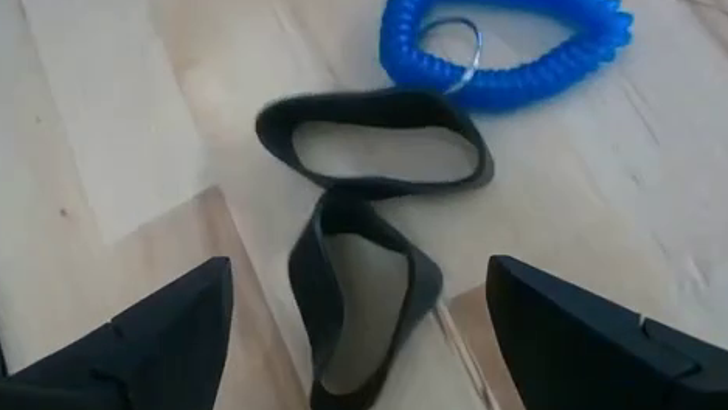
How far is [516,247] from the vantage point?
0.413ft

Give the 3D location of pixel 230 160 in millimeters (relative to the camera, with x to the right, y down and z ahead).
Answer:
(-39, -13, 145)

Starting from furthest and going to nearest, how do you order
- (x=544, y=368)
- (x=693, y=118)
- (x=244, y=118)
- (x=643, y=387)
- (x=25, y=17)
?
1. (x=25, y=17)
2. (x=244, y=118)
3. (x=693, y=118)
4. (x=544, y=368)
5. (x=643, y=387)

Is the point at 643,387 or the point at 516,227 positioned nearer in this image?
the point at 643,387

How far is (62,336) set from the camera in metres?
0.154

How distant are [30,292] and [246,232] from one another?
0.267ft

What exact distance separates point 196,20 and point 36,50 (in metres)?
0.065

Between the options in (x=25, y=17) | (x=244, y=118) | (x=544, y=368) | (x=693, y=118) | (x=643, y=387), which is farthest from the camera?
(x=25, y=17)

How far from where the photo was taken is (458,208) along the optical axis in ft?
0.425

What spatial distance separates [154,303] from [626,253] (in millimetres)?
102

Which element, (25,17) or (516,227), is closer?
(516,227)

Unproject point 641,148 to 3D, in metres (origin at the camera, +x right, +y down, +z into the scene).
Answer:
(0.064, -0.013, 0.121)

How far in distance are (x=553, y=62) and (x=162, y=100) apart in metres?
0.112

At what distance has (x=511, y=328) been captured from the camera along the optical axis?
0.098 metres

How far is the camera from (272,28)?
0.145 metres

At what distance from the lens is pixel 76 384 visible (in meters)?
0.054

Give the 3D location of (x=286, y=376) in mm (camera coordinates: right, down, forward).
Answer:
(-21, 46, 136)

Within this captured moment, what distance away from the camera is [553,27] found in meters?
0.126

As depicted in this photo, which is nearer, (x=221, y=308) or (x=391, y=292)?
(x=221, y=308)

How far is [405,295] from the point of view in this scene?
0.125 metres

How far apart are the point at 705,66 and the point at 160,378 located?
0.427 ft

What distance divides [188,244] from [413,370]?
0.239 ft

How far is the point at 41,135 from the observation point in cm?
16.2
